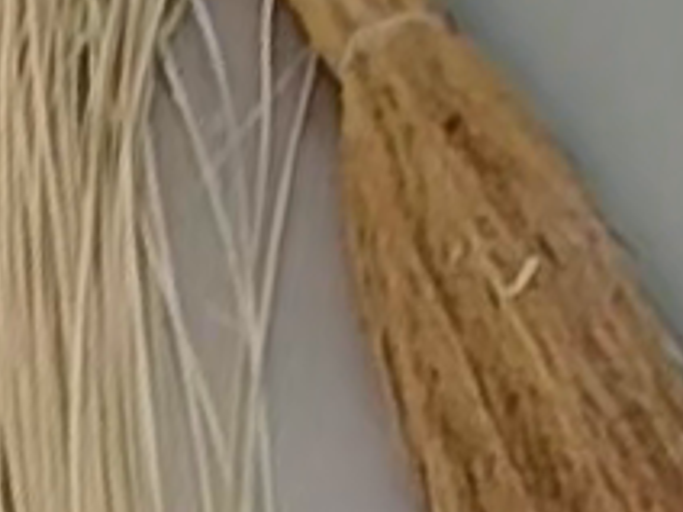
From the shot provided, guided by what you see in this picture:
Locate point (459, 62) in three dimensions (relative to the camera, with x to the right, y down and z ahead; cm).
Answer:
(3.9, -6.4, 75.2)

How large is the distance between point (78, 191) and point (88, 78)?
50mm

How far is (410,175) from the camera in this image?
2.372 feet

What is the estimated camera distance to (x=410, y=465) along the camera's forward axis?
0.698 metres

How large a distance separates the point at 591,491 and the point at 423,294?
9.5 centimetres

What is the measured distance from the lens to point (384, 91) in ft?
2.449

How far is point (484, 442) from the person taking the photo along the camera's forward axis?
677 millimetres

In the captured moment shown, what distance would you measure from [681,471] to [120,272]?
0.647 ft

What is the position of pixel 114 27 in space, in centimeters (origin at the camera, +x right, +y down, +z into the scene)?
(-8.0, -8.1, 79.1)

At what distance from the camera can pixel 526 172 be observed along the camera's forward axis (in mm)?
718

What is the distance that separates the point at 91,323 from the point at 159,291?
2.6cm

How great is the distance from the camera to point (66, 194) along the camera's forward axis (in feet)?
2.459

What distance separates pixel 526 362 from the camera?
671 mm

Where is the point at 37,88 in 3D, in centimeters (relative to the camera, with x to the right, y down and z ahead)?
(-10.5, -5.8, 77.3)

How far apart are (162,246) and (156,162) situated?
1.41 inches

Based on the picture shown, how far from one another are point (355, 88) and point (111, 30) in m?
0.092

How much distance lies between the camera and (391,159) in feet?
2.405

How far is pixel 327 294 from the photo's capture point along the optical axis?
0.748m
